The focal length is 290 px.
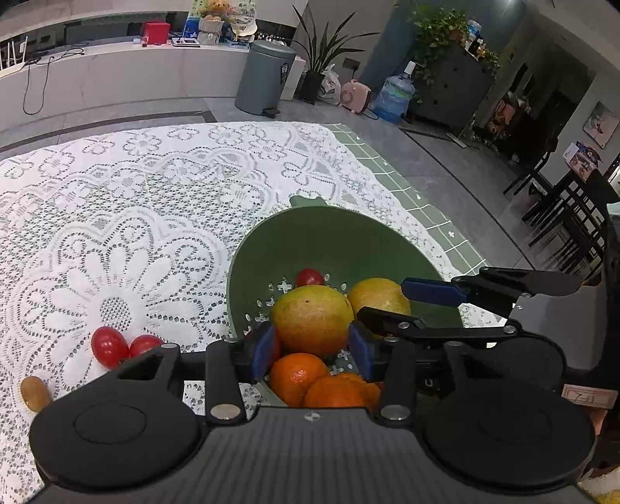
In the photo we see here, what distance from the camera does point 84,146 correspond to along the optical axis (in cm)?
30.9

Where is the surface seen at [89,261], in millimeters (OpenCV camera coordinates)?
(-215, 3, 220)

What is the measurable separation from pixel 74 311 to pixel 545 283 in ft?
1.216

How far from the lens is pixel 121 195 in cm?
28.4

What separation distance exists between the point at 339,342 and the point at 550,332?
5.99 inches

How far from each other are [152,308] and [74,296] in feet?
0.269

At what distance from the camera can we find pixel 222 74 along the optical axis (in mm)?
1338

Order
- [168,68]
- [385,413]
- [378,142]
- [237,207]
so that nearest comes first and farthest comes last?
[385,413]
[237,207]
[168,68]
[378,142]

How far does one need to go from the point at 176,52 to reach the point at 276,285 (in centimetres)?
151.9

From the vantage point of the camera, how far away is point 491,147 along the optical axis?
370.6cm

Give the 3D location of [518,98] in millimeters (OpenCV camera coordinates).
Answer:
(3577, -2762, 3442)

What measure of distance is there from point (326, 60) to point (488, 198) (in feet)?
5.456

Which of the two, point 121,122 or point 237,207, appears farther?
point 121,122

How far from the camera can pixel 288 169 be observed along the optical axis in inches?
16.85

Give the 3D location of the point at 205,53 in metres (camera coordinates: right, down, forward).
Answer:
(-0.566, -1.095, 1.182)

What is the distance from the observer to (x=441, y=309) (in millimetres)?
247

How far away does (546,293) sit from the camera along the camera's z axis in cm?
14.1

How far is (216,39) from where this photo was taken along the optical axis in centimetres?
124.8

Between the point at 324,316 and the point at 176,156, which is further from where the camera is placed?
the point at 176,156

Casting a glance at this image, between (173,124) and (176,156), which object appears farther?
(173,124)

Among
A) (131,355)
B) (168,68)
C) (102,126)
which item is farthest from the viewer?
(168,68)

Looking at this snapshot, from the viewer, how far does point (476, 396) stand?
5.9 cm

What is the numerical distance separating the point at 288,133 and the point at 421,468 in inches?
21.52
